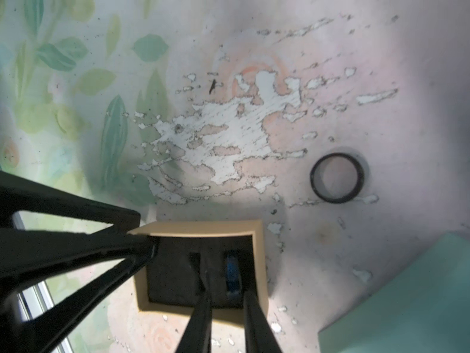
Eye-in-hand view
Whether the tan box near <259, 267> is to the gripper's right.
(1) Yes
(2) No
(1)

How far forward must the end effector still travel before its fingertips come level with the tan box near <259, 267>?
16 millimetres

